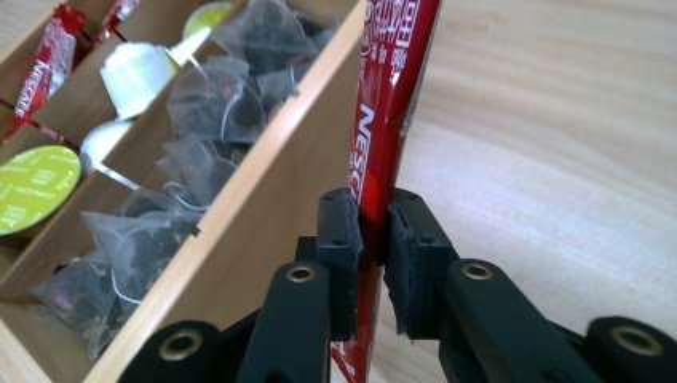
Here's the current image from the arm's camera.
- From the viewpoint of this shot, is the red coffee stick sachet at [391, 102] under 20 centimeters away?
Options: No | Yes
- Yes
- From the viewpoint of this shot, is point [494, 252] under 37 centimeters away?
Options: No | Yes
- Yes
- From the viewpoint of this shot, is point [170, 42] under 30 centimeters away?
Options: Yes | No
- Yes
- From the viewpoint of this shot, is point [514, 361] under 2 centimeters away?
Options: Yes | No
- No
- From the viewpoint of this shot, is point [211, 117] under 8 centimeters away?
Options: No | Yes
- No
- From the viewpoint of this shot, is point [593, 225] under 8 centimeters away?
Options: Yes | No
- No
